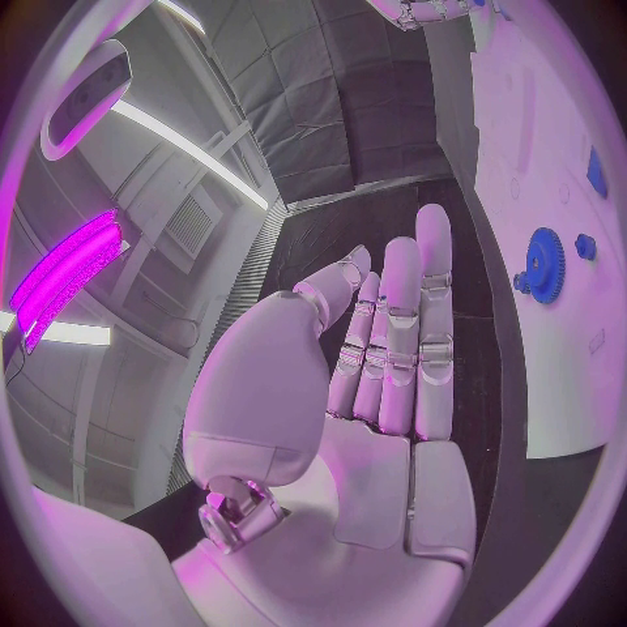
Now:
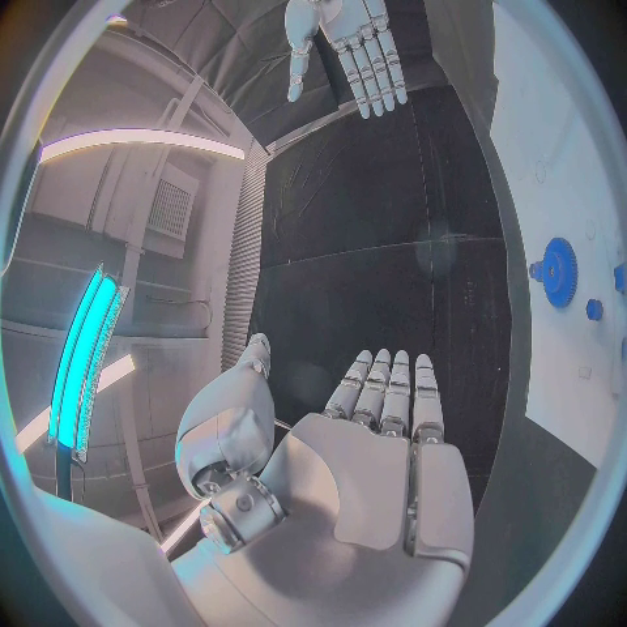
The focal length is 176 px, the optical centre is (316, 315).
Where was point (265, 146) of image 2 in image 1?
[287, 204]
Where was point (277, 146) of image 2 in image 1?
[297, 207]
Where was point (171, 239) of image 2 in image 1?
[183, 252]
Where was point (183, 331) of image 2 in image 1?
[168, 341]
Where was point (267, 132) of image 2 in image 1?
[290, 191]
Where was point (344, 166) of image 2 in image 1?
[350, 236]
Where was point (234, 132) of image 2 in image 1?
[264, 185]
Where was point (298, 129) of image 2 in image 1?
[318, 198]
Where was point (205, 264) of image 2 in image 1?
[207, 290]
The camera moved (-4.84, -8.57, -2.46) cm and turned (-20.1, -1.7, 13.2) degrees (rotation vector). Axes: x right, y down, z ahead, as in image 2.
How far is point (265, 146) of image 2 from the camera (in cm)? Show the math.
Match in image 1: (287, 204)
Lens distortion: too large to triangulate
Estimated depth ≈ 113.3 cm
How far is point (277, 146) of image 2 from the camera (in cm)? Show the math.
Match in image 1: (297, 207)
Lens distortion: too large to triangulate
Estimated depth ≈ 112.4 cm
